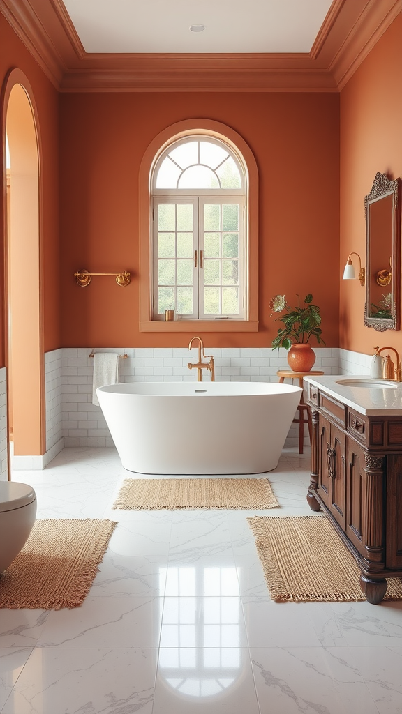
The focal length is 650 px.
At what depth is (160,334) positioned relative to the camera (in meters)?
5.93

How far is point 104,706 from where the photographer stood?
2.02 meters

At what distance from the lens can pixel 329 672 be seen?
7.29 feet

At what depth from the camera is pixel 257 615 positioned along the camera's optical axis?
2.65 metres

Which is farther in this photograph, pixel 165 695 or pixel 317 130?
pixel 317 130

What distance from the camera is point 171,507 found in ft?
13.5

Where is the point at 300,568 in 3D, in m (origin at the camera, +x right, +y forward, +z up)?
(0.48, 3.11, -1.01)

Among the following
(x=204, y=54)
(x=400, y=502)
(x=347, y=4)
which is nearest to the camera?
(x=400, y=502)

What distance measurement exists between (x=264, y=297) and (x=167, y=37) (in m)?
2.28

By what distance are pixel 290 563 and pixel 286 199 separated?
11.9 ft

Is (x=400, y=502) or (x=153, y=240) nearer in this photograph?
(x=400, y=502)

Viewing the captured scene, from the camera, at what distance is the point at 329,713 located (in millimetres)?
1988

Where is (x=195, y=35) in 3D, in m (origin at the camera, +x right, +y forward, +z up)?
(-0.05, 5.01, 2.48)

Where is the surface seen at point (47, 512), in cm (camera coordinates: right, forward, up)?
(-95, 404, -97)

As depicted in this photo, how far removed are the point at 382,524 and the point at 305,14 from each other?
3683mm

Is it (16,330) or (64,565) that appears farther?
(16,330)

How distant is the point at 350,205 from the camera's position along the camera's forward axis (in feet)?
18.1

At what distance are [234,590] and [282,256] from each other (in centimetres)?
361

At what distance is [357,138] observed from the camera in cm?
521

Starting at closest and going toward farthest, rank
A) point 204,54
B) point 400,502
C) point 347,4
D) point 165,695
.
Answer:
point 165,695
point 400,502
point 347,4
point 204,54

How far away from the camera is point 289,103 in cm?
580

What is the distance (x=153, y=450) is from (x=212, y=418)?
0.52m

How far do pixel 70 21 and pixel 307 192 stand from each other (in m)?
2.41
